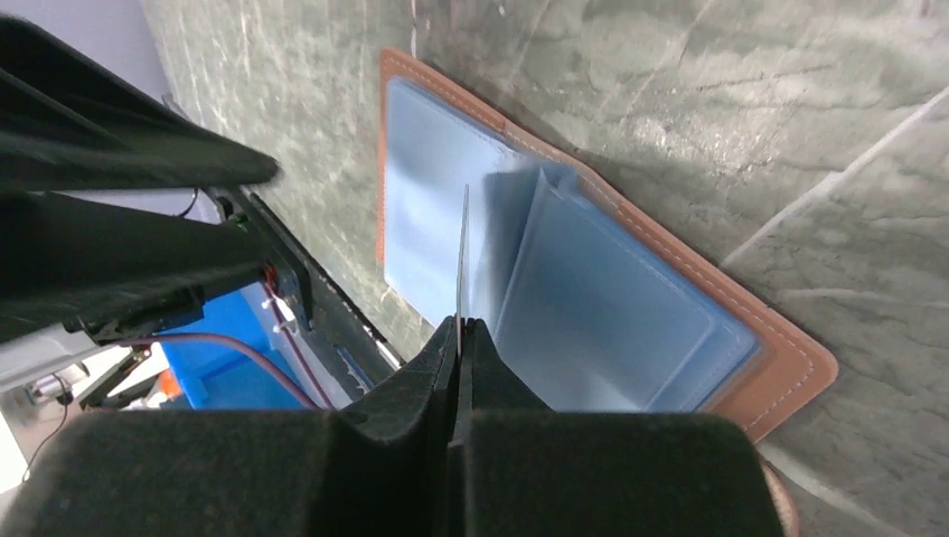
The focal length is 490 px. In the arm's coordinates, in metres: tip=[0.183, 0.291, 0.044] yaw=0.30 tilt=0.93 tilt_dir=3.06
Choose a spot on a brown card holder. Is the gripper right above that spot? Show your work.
Brown card holder: at (792, 374)
Where the gripper would land: (510, 303)
Error right in the image ≈ 0.077 m
Error up in the image ≈ 0.019 m, after correcting for the viewing angle (in raw pixels, the point is below the landing spot)
Image right, in the arm's axes = (cos(yaw), sin(yaw)) = (cos(0.30), sin(0.30)) = (0.955, 0.296)
Image up, in the arm's axes = (-sin(yaw), cos(yaw)) = (-0.296, 0.955)
Move = error right · image right + error up · image up = 0.077 · (0.955, 0.296) + 0.019 · (-0.296, 0.955) = (0.068, 0.041) m
Goal = tip + move = (0.183, 0.291) + (0.068, 0.041) = (0.251, 0.332) m
Length of the move = √(0.068² + 0.041²) = 0.079 m
Lined up (within 0.02 m)? 0.079 ≥ 0.02, so no
